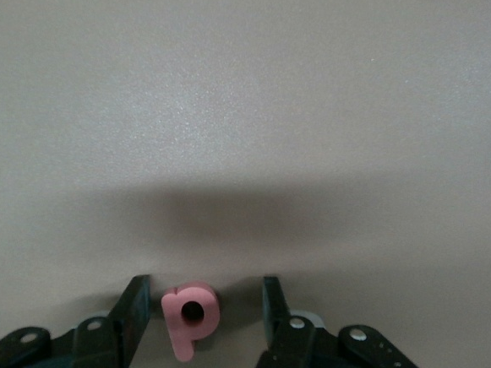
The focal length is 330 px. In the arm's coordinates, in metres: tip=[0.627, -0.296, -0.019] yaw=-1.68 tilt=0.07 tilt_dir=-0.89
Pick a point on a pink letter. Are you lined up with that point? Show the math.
Pink letter: at (191, 309)
Spot straight below the gripper: (206, 292)
Error right in the picture: about -0.007 m
Error up in the picture: about -0.004 m
Picture right, in the arm's axes = (cos(yaw), sin(yaw)) = (cos(-1.68), sin(-1.68)) = (-0.109, -0.994)
Picture up, in the arm's axes = (-sin(yaw), cos(yaw)) = (0.994, -0.109)
Move = error right * picture right + error up * picture up = -0.007 * (-0.109, -0.994) + (-0.004) * (0.994, -0.109) = (-0.003, 0.007) m
Target = tip + move = (0.627, -0.296) + (-0.003, 0.007) = (0.624, -0.289) m
Length of the move = sqrt((-0.003)^2 + 0.007^2) = 0.008 m
Lined up (within 0.02 m)? 0.008 < 0.02, so yes
